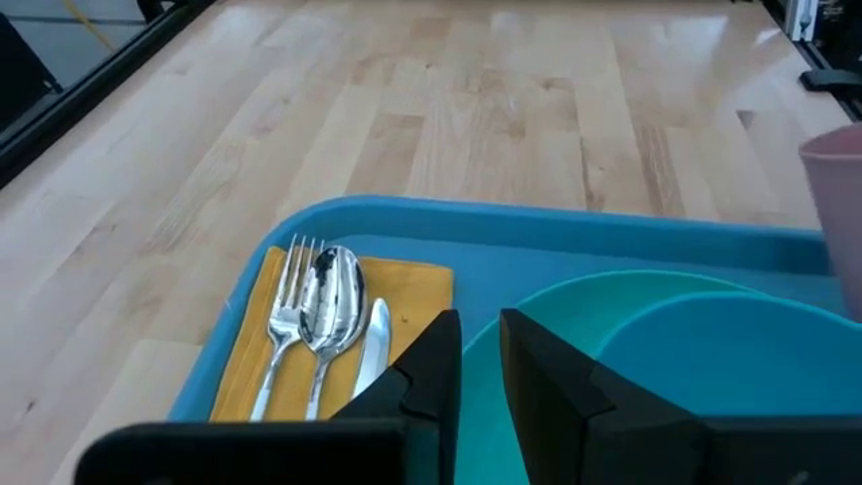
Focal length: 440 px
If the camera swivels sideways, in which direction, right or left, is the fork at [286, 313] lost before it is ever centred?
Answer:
Right
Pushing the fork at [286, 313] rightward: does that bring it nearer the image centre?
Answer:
Yes
